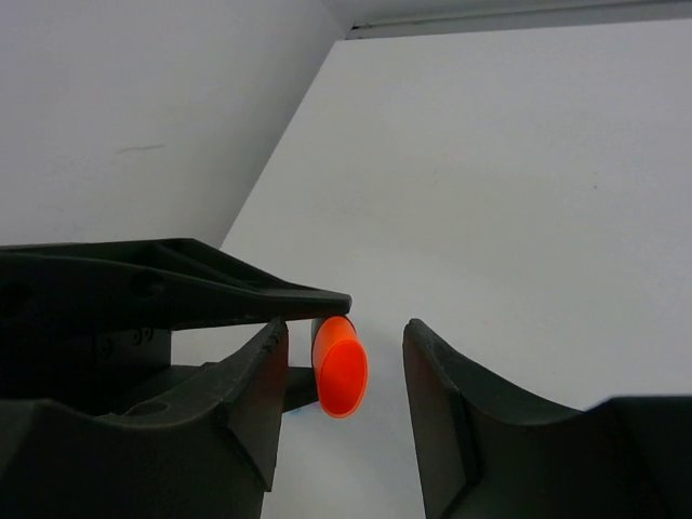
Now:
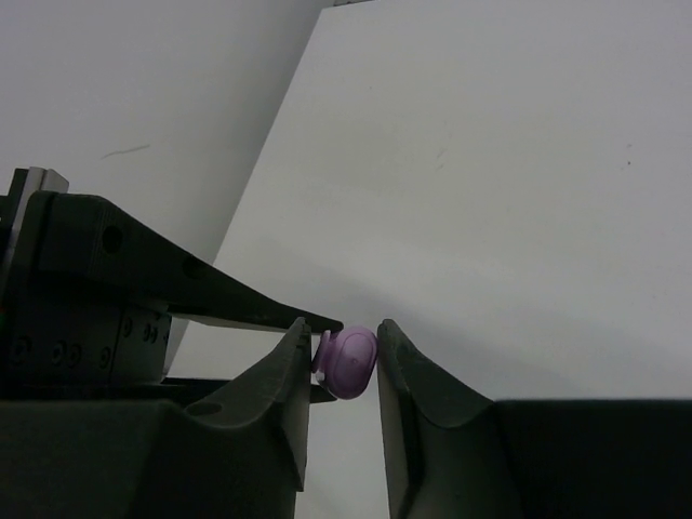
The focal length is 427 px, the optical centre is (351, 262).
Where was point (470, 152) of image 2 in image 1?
[462, 172]
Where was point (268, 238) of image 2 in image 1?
[270, 239]
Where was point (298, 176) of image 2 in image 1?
[303, 185]
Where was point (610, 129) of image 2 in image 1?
[581, 158]
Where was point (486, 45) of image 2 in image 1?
[480, 84]
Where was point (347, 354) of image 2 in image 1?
moved
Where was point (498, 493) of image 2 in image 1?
on the gripper
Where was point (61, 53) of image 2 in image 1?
[96, 54]
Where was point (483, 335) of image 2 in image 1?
[466, 328]
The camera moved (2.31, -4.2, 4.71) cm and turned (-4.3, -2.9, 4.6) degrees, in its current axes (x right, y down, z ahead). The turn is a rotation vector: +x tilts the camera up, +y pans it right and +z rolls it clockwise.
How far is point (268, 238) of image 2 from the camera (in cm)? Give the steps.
Match in image 1: (270, 239)
Lens distortion: small
With the camera's turn undone = (270, 239) rotated by (4.3, 2.9, -4.6) degrees = (289, 213)
Disparity in y = 213 - 238 = -25 px
Pixels from centre = 213 - 262 = -49 px
Depth = (focal length · move down - pixels from centre · move ahead) / disparity = (427 · (-4.2) - (-49) · 4.71) / (-25) = (-1793.4 - (-230.79)) / (-25) = -1562.61 / (-25) = 62.5 cm
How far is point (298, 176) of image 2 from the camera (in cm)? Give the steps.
Match in image 1: (303, 185)
Lens distortion: small
With the camera's turn undone = (303, 185) rotated by (4.3, 2.9, -4.6) degrees = (317, 155)
Disparity in y = 155 - 176 = -21 px
Pixels from centre = 155 - 262 = -107 px
Depth = (focal length · move down - pixels from centre · move ahead) / disparity = (427 · (-4.2) - (-107) · 4.71) / (-21) = (-1793.4 - (-503.97)) / (-21) = -1289.43 / (-21) = 61.4 cm
